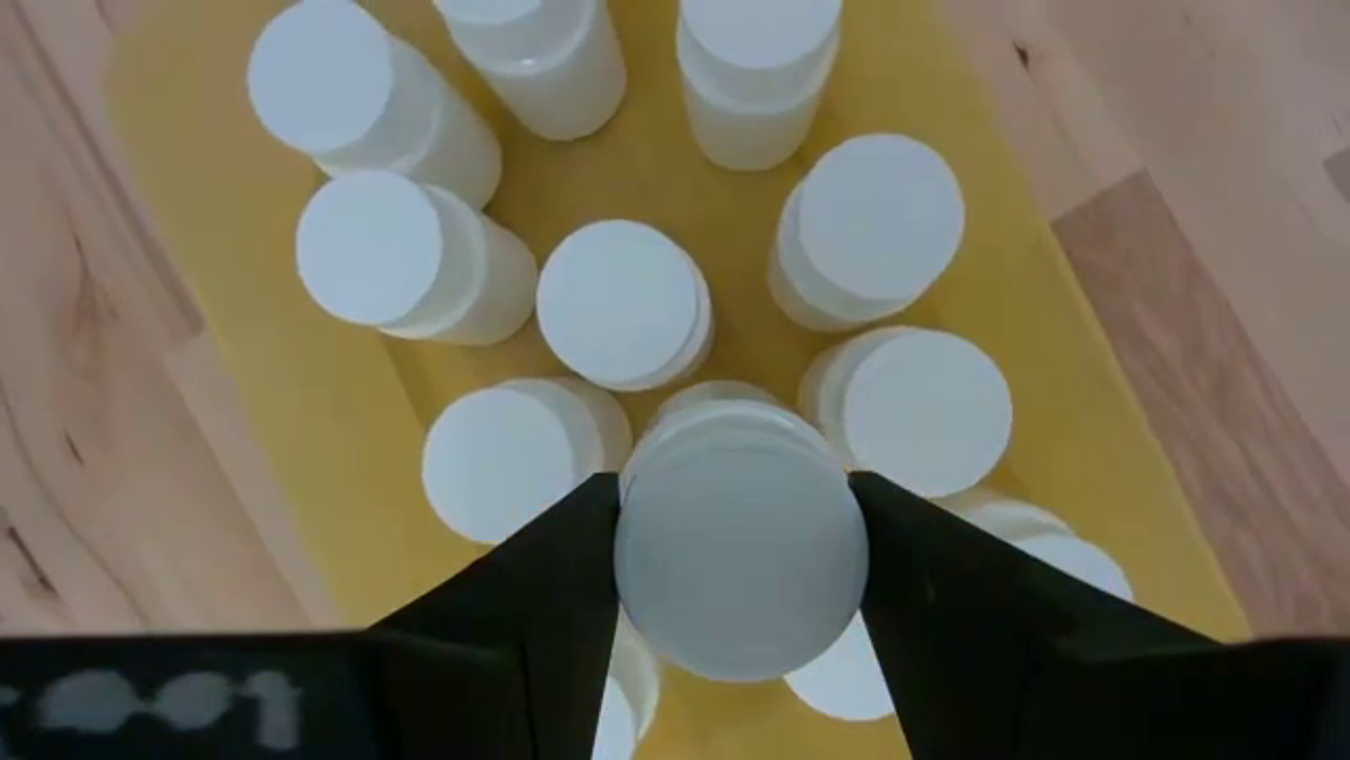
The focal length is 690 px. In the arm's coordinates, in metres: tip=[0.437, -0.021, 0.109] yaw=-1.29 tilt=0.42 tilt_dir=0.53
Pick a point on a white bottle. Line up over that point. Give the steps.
White bottle: at (536, 43)
Spot straight below the gripper: (743, 506)
Offset right in the picture ≈ -0.049 m
Offset up in the picture ≈ 0.104 m
Picture right, in the arm's axes = (cos(yaw), sin(yaw)) = (cos(-1.29), sin(-1.29)) = (0.277, -0.961)
Picture up, in the arm's axes = (-sin(yaw), cos(yaw)) = (0.961, 0.277)
Move = offset right * picture right + offset up * picture up = -0.049 * (0.277, -0.961) + 0.104 * (0.961, 0.277) = (0.086, 0.076) m
New position = tip + move = (0.437, -0.021) + (0.086, 0.076) = (0.523, 0.055) m
Length of the move = sqrt(0.086^2 + 0.076^2) = 0.115 m
Already lined up (within 0.02 m)? 0.115 >= 0.02, so no
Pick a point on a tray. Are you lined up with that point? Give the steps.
Tray: at (344, 389)
Spot straight below the gripper: (743, 506)
Offset right in the picture ≈ -0.136 m
Offset up in the picture ≈ 0.026 m
Picture right, in the arm's axes = (cos(yaw), sin(yaw)) = (cos(-1.29), sin(-1.29)) = (0.277, -0.961)
Picture up, in the arm's axes = (-sin(yaw), cos(yaw)) = (0.961, 0.277)
Move = offset right * picture right + offset up * picture up = -0.136 * (0.277, -0.961) + 0.026 * (0.961, 0.277) = (-0.013, 0.138) m
New position = tip + move = (0.437, -0.021) + (-0.013, 0.138) = (0.424, 0.117) m
Length of the move = sqrt((-0.013)^2 + 0.138^2) = 0.139 m
Lined up (within 0.02 m)? 0.139 >= 0.02, so no
